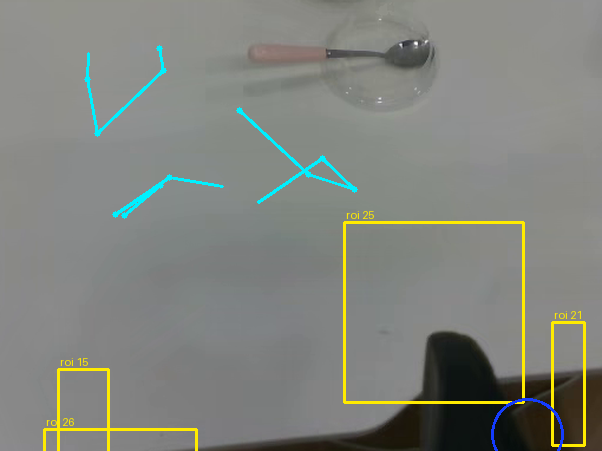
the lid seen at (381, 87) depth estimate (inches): 21.8
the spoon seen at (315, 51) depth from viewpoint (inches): 22.2
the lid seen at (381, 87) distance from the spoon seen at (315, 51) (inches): 2.4
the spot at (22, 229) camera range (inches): 19.6
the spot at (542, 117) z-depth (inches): 21.5
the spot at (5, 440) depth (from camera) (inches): 17.3
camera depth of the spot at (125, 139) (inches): 20.8
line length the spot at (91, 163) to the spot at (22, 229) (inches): 2.6
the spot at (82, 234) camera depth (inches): 19.5
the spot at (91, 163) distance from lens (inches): 20.5
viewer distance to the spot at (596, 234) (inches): 20.0
